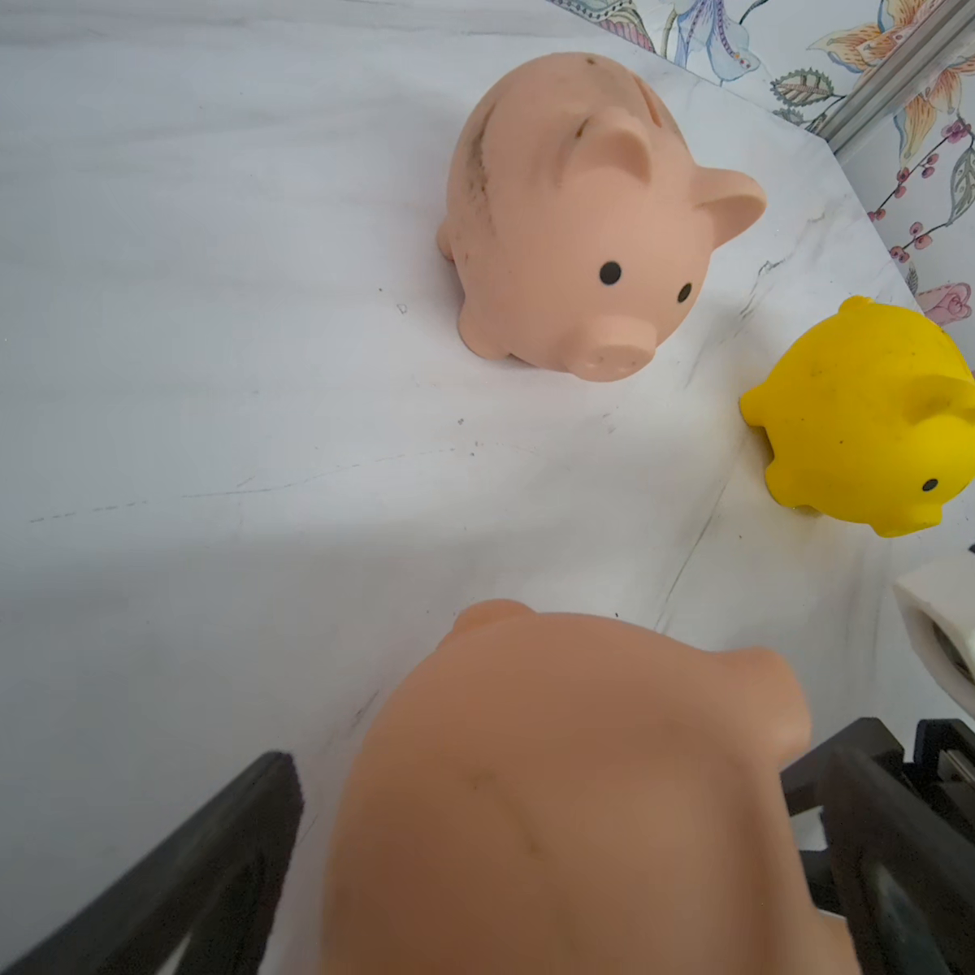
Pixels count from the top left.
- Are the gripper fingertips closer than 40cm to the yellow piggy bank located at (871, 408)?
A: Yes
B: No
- A
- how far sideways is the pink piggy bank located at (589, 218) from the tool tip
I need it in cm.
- 0.8cm right
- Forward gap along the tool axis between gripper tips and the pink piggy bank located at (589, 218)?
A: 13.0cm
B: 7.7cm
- A
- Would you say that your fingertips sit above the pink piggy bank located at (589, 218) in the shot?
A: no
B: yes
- A
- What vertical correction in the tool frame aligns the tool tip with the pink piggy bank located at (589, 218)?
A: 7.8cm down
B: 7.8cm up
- B
